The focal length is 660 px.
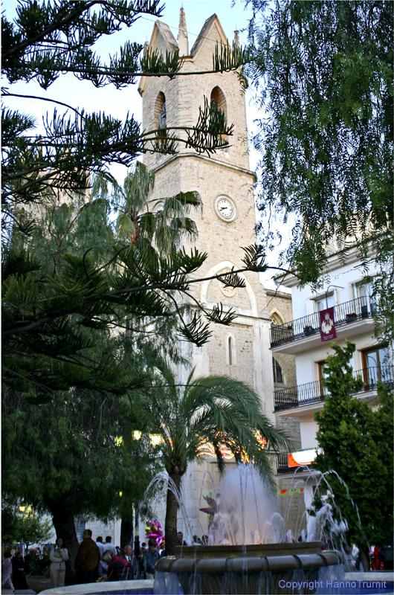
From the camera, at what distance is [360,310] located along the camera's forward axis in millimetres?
21188

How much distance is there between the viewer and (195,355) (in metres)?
25.1

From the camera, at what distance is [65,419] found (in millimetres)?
12297

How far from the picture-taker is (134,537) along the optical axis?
26.8m

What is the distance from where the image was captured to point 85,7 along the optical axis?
493 centimetres

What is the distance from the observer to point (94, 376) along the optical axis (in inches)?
221

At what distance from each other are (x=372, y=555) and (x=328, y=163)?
35.5 feet

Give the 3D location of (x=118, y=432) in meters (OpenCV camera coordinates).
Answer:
(-1.62, 2.78, 13.50)

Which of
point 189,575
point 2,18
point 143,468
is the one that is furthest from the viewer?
point 143,468

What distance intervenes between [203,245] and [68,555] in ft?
50.3

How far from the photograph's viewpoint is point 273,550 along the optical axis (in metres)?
6.79

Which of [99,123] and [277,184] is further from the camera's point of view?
[277,184]

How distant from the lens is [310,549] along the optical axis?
6941 mm

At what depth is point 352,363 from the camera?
843 inches

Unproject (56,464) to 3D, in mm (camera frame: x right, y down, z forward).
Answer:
(-2650, 3156, 12398)

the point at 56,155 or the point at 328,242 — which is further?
the point at 328,242

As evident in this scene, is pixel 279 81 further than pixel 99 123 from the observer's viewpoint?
Yes

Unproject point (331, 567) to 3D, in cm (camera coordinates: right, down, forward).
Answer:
(141, 284, 688)

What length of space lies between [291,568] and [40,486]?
21.8ft

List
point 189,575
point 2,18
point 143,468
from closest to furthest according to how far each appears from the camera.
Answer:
point 2,18
point 189,575
point 143,468

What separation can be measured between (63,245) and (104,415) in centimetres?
376

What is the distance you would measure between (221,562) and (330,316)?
52.1ft

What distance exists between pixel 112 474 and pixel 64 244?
494cm
